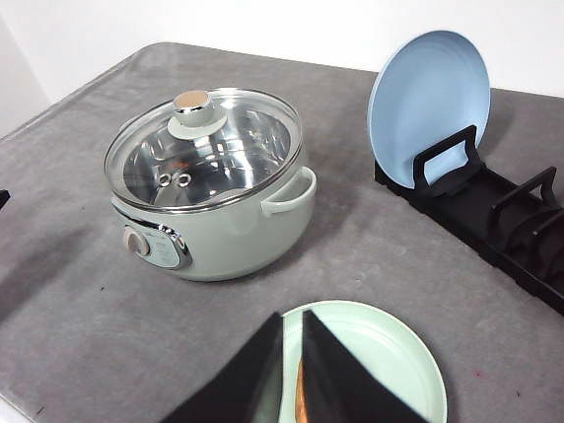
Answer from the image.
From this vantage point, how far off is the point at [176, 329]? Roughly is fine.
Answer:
Maybe 0.52m.
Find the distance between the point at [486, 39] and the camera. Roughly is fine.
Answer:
It's about 0.74m away.
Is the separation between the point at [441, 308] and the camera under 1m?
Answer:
Yes.
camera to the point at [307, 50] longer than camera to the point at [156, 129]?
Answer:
Yes.
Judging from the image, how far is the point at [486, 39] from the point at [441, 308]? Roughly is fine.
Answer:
I'd say 0.50m.
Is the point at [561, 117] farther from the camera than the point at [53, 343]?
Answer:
Yes.
